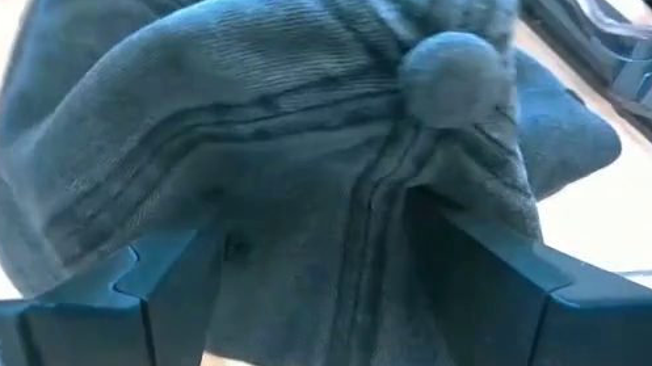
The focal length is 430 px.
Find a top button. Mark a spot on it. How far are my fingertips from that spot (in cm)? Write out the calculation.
Where the fingertips would meet: pixel (324, 212), depth ≈ 10.9 cm
Top button: pixel (450, 76), depth ≈ 7.8 cm
Ahead = object depth − fingertip depth = 7.8 − 10.9 = -3.1 cm
Right of the fingertips ≈ 2.0 cm
Down from the fingertips ≈ -3.0 cm
Total distance = √(ahead² + right² + down²) = √((-3.1)² + 2.0² + (-3.0)²) = 4.8 cm
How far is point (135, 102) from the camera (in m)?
0.09
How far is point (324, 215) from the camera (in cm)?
9.5
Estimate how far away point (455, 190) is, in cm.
9.0
